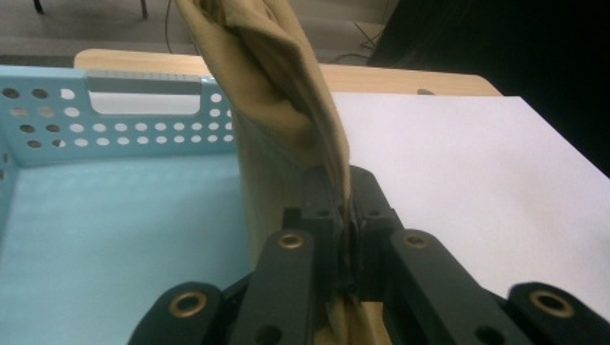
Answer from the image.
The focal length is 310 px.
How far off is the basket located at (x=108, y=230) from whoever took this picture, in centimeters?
23.7 centimeters.
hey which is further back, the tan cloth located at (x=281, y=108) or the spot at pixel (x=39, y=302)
The spot at pixel (x=39, y=302).
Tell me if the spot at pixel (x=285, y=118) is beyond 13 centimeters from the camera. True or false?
False.
